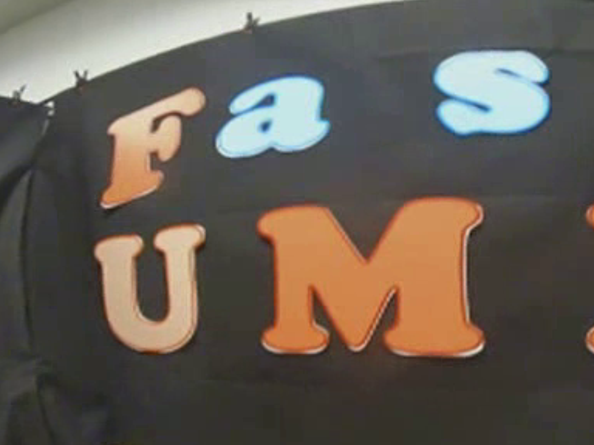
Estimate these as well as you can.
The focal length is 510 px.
Which object lies further away from the lens, the spot at (443, 110) or the spot at (22, 70)? Tell me briefly.
Farther: the spot at (22, 70)

Which object lies further away from the lens, the spot at (481, 54) or the spot at (228, 206)? Tell me briefly.
Farther: the spot at (228, 206)

Which object lies further away from the lens, the spot at (187, 234) or the spot at (565, 258)? Tell me briefly.
Farther: the spot at (187, 234)

Give me the depth of the spot at (382, 78). A rough figure will do. Tell me briefly.
Its depth is about 80 cm.

